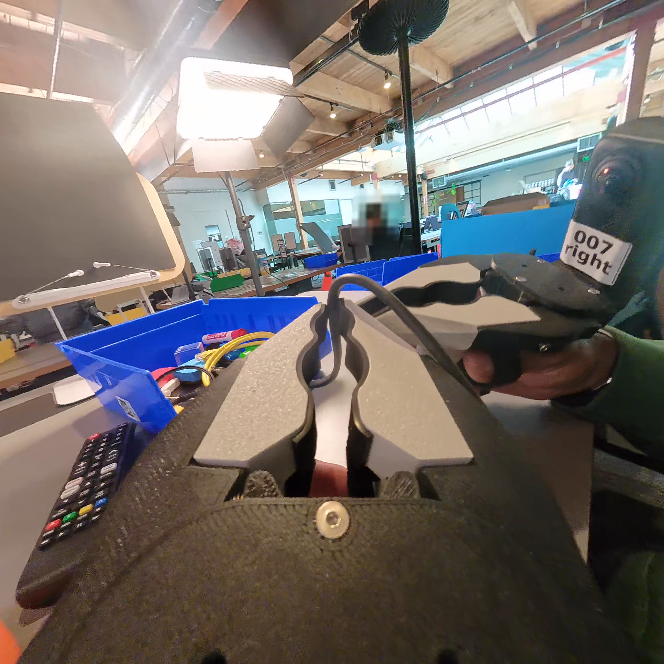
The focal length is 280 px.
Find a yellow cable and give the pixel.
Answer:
(230, 344)

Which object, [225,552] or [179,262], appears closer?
[225,552]

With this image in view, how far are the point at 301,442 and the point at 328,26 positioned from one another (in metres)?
2.779

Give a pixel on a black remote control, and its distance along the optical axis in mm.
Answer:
[86,481], 225 mm

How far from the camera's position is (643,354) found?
0.208 meters

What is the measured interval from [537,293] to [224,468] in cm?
18.6

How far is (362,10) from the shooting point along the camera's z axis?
9.718 ft

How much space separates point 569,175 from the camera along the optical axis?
14.666 feet

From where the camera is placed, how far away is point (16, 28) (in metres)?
2.675

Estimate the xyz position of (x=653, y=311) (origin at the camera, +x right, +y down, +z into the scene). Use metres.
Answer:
(1.240, -0.078, 1.074)

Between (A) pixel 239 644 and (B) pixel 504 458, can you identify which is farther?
(B) pixel 504 458

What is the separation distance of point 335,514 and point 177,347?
511mm

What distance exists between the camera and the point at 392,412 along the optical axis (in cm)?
7.5

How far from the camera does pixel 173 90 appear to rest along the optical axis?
120.15 inches

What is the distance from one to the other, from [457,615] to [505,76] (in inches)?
259.77

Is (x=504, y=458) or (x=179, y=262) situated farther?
(x=179, y=262)

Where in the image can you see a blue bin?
(118, 362)

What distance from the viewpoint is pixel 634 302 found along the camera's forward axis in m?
1.073

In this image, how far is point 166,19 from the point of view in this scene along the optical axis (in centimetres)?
208.3

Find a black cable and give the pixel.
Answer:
(395, 305)

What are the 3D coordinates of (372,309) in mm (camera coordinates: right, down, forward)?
(24, -14, 166)
